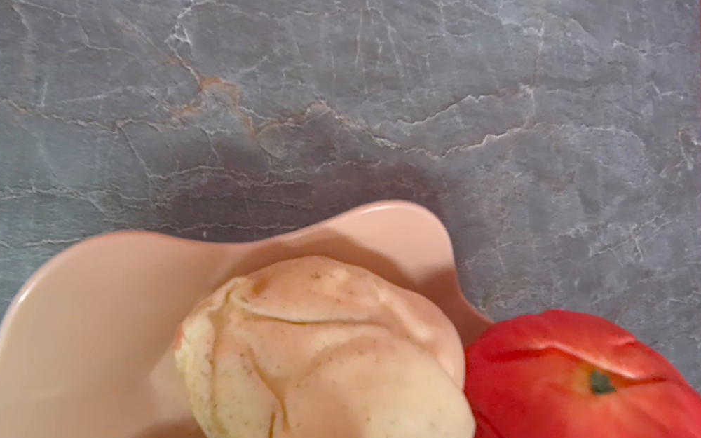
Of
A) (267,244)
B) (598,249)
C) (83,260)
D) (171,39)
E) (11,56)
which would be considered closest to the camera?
(83,260)

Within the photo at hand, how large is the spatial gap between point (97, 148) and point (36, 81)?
0.029 metres

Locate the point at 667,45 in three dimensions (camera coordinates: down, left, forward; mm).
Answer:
(-111, -221, 365)

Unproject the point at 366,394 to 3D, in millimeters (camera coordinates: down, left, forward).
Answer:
(38, -3, 107)

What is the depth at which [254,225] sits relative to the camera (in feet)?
0.642

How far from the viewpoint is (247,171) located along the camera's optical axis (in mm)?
199

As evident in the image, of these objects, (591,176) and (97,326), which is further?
(591,176)

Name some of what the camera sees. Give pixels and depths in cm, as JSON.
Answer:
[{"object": "bowl", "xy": [60, 389], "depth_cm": 11.4}]

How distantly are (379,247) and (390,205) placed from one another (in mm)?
13

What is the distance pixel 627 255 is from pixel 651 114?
0.097 meters

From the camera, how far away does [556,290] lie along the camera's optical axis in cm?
27.6

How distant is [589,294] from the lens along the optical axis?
0.289m

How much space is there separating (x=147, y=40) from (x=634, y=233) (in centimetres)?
30.0

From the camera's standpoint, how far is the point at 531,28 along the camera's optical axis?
29.9 centimetres

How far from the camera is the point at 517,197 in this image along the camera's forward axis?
27.3 centimetres

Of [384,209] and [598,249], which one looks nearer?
[384,209]

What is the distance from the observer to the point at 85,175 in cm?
16.9

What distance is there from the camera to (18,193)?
0.516ft
